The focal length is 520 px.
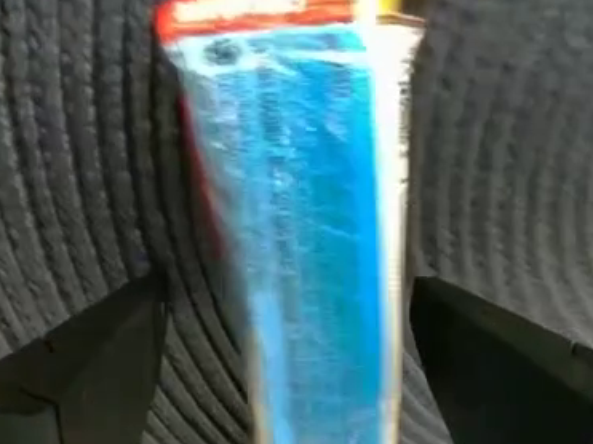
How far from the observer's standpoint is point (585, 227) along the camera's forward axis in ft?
0.396

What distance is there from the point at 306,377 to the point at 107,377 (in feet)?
0.121

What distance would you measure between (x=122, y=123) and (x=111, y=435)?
52 mm

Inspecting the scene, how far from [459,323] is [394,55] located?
4.5cm

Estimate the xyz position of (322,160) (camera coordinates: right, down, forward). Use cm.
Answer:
(0.4, -0.9, 7.8)

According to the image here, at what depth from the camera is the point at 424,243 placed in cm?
11.5

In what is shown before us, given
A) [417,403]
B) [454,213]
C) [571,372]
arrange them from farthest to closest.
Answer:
[417,403] → [454,213] → [571,372]

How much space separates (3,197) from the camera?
9.5 centimetres

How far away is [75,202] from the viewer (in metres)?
0.097

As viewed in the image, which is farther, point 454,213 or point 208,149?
point 454,213

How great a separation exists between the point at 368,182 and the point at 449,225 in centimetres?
4.1

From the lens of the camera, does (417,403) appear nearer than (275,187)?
No

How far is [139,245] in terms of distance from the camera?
0.104 m

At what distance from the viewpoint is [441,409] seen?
0.314 ft

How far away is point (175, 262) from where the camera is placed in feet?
0.354

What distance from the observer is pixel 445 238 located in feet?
0.380

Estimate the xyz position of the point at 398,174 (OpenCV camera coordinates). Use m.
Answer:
(0.016, -0.008, 0.085)

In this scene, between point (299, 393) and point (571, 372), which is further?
point (299, 393)

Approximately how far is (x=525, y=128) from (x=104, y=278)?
0.090 metres

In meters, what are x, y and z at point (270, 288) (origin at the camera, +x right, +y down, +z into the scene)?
(-0.004, 0.011, 0.086)

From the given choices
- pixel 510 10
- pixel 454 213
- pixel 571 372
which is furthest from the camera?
pixel 454 213

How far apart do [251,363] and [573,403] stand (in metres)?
0.051

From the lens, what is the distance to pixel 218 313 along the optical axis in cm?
11.7
